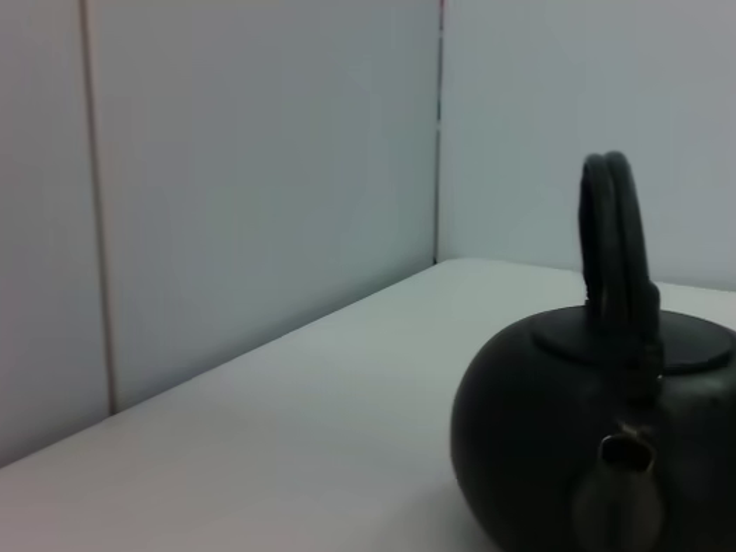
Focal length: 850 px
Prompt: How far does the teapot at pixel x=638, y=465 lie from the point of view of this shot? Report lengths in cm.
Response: Somewhere near 23.0 centimeters.

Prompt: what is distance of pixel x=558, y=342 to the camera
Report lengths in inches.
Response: Depth: 12.3 inches.

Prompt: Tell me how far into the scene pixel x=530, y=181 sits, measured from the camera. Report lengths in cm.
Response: That's 75.4 centimeters.

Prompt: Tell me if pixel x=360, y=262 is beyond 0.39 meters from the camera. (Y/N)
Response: Y

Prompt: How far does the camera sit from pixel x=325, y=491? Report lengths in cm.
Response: I'd say 38.9 centimeters.

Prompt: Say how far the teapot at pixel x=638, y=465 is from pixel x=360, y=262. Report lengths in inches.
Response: That's roughly 18.4 inches.

